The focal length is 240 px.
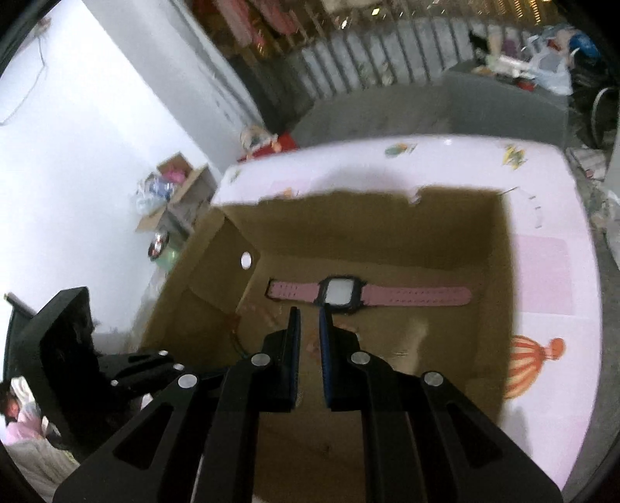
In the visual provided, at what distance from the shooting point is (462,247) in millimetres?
176

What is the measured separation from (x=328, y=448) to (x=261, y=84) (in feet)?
7.960

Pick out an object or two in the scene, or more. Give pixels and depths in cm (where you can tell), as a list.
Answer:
- pink-strapped watch [337, 292]: 24.8 cm
- open cardboard box [349, 228]: 21.9 cm
- pink-and-white table [543, 271]

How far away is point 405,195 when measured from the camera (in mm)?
163

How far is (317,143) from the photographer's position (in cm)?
147.5

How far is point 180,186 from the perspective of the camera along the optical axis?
1160 millimetres

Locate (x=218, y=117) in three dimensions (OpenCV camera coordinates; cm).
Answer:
(-49.2, -78.6, 111.5)

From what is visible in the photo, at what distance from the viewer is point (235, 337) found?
0.293m

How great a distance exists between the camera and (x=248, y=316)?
11.93 inches

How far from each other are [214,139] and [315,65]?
1.384 m

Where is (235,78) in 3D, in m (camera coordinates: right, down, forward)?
(-0.386, -0.976, 0.993)

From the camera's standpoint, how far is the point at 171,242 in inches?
45.39

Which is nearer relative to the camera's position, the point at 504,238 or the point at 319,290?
the point at 504,238

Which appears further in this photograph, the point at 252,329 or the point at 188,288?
the point at 252,329

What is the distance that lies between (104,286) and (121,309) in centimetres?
20.6

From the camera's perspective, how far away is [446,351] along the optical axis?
0.589 feet

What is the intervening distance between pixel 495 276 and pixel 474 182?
0.193m

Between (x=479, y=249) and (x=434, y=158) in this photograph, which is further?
(x=434, y=158)
